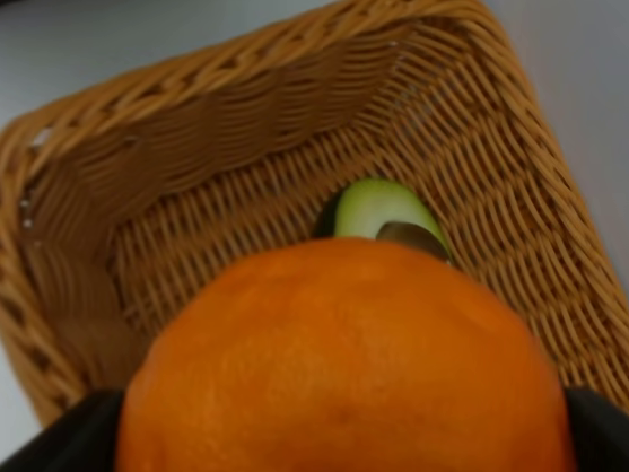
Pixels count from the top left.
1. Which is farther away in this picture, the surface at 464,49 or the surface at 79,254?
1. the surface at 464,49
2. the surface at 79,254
1
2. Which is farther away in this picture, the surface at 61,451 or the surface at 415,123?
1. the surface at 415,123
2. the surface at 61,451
1
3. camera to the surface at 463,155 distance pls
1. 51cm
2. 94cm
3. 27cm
3
